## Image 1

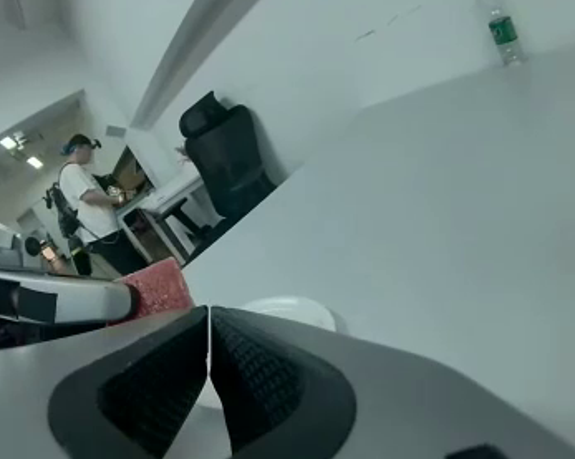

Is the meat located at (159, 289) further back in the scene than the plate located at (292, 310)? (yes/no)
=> No.
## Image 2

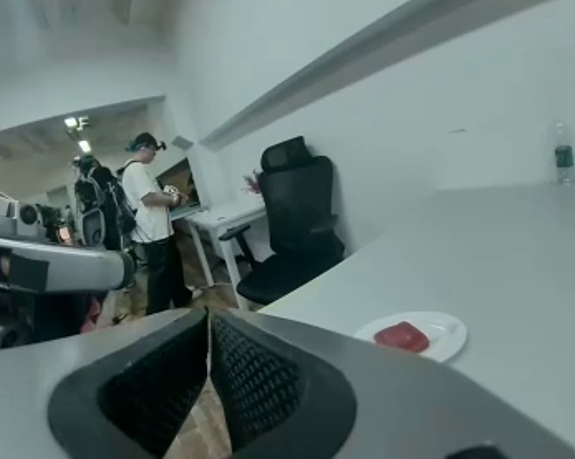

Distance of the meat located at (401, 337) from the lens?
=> Around 38.4 centimeters.
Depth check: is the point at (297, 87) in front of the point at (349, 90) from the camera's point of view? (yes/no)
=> No.
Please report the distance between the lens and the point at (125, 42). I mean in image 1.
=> Its depth is about 112.6 centimeters.
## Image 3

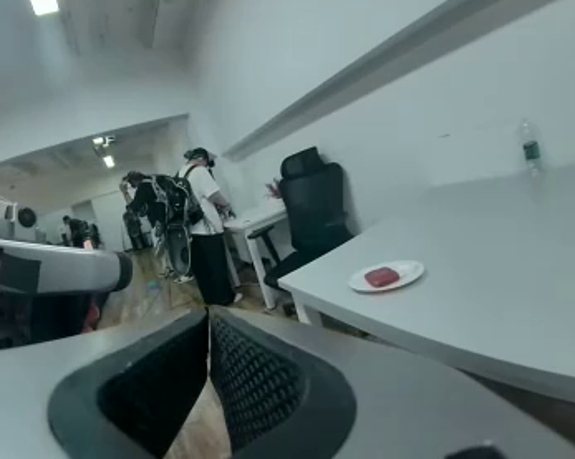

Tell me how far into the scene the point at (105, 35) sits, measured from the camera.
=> Approximately 185.1 centimeters.
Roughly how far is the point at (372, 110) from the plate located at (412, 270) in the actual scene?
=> About 110.5 centimeters, straight-line.
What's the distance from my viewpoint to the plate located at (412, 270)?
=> I'd say 60.2 centimeters.
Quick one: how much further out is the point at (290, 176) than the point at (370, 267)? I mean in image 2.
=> It's 90.9 centimeters deeper.
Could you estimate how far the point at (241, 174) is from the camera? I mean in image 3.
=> Roughly 290.6 centimeters.
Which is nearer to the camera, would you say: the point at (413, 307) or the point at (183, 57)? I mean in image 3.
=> The point at (413, 307) is nearer.
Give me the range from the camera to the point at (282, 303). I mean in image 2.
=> 58.0 centimeters from the camera.
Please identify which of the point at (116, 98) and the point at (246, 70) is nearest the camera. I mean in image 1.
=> I'd say the point at (246, 70).
